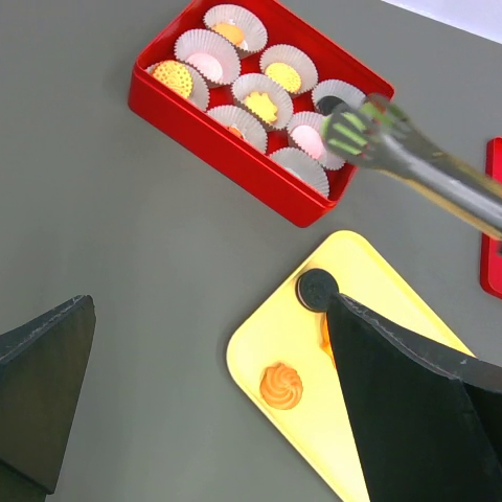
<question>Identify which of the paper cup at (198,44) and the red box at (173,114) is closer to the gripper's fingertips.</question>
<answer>The red box</answer>
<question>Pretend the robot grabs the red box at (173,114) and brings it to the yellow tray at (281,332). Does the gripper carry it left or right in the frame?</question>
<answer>Right</answer>
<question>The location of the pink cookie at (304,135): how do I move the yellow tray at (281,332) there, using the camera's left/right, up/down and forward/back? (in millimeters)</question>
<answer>41 millimeters right, 217 millimeters up, 73 millimeters forward</answer>
